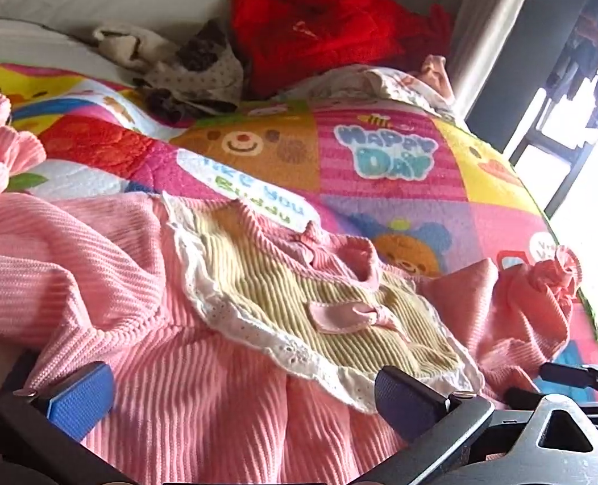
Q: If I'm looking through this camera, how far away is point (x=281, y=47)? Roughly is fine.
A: about 93 centimeters
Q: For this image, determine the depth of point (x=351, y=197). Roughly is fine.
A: about 51 centimeters
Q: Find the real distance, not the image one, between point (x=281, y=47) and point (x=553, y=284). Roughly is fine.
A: about 79 centimeters
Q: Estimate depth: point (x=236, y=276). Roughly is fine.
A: about 22 centimeters
